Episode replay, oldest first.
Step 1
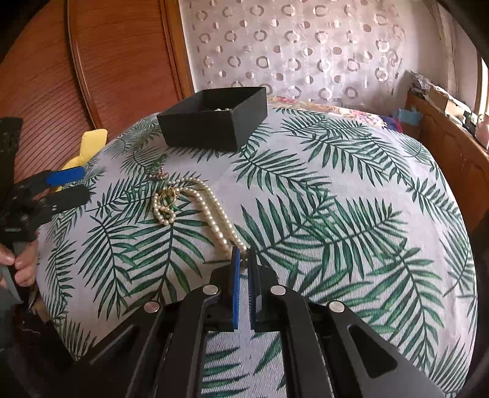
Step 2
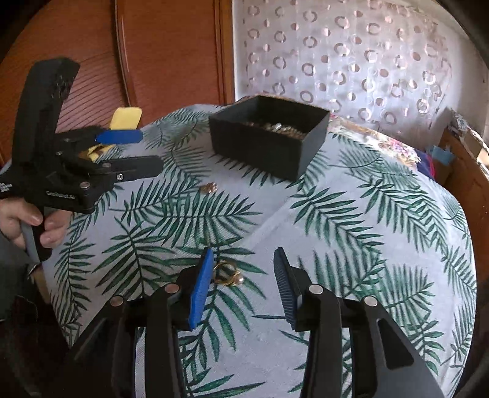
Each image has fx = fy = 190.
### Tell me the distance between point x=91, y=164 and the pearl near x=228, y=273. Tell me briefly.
Estimated: 132 millimeters.

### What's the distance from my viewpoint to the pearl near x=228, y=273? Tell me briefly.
Close to 142 millimeters.

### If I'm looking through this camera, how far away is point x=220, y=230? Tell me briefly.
171 millimeters.

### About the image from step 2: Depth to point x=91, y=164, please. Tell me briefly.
The depth is 96 millimeters.

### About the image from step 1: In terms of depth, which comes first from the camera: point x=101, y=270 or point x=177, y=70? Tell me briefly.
Point x=101, y=270 is the nearer one.

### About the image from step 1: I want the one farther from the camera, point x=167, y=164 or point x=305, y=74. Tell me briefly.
Farther: point x=305, y=74

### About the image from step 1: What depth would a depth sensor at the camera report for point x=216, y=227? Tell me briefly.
It's roughly 153 millimeters from the lens.

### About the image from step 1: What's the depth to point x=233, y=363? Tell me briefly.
Around 85 millimeters.

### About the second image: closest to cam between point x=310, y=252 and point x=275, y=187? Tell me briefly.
point x=310, y=252

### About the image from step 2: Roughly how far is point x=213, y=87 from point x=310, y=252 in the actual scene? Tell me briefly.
That's roughly 1322 millimeters.

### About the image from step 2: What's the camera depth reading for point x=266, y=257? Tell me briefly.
Around 150 millimeters.

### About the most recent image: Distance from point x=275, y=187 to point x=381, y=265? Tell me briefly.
It's about 138 millimeters.

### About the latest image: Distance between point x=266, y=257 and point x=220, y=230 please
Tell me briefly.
Roughly 49 millimeters.

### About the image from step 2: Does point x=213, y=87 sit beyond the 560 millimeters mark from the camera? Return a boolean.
true

